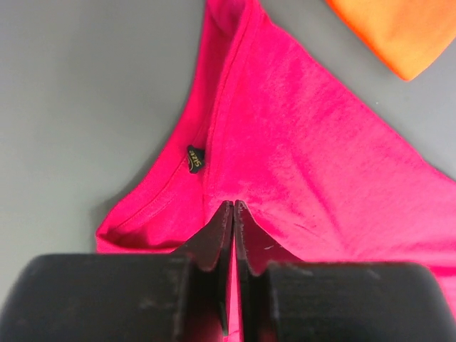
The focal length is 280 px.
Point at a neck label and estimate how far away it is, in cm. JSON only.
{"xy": [194, 157], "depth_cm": 16.2}
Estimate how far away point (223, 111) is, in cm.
15.6
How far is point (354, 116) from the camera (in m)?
0.179
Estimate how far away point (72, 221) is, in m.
0.176
